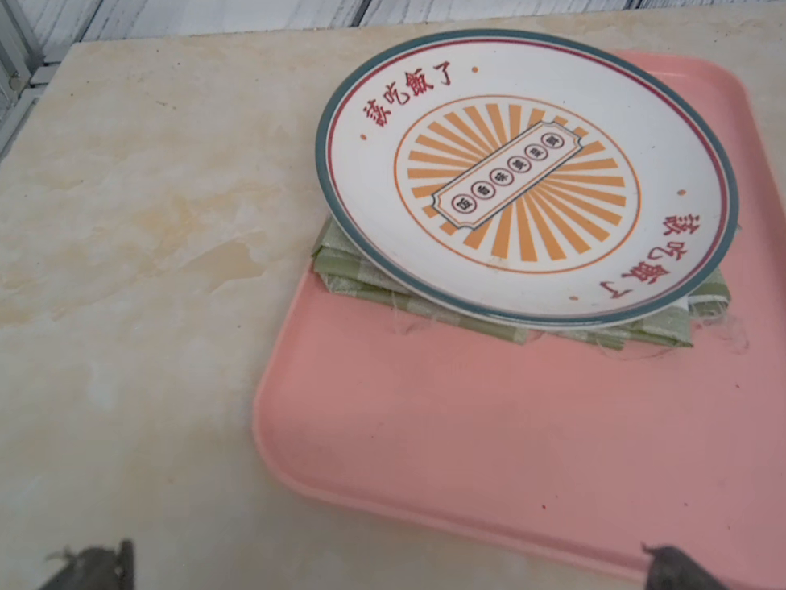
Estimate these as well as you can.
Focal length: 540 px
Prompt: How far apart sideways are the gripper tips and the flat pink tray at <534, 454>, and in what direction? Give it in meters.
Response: Taken left-right from the claw, the flat pink tray at <534, 454> is located 0.064 m to the right.

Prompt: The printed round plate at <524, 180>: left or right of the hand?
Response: To grasp the printed round plate at <524, 180>, the jaws have to slide right.

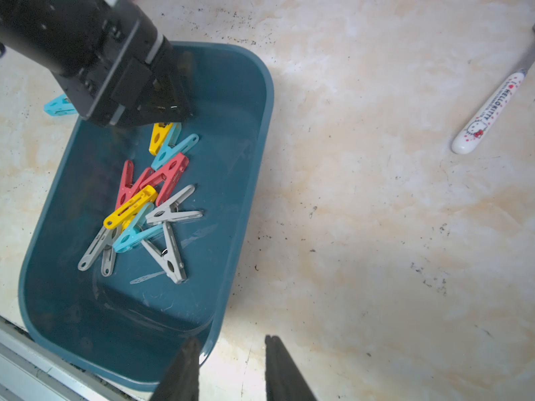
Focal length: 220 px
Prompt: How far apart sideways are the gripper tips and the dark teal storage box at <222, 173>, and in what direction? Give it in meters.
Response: Taken left-right from the claw, the dark teal storage box at <222, 173> is located 0.014 m to the left.

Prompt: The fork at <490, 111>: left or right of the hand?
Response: To grasp the fork at <490, 111>, the jaws have to slide right.

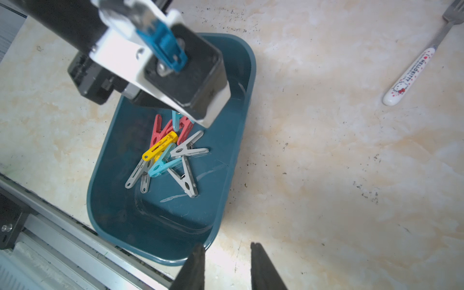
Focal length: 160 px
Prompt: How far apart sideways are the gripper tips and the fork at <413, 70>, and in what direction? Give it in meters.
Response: Taken left-right from the claw, the fork at <413, 70> is located 0.212 m to the right.

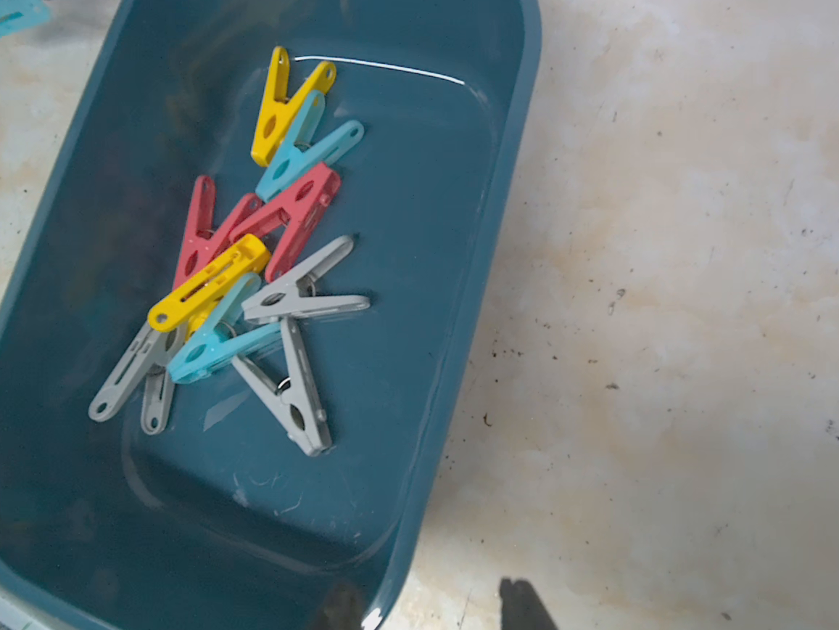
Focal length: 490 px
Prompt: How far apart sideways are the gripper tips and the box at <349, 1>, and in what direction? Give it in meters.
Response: Taken left-right from the claw, the box is located 0.043 m to the left.

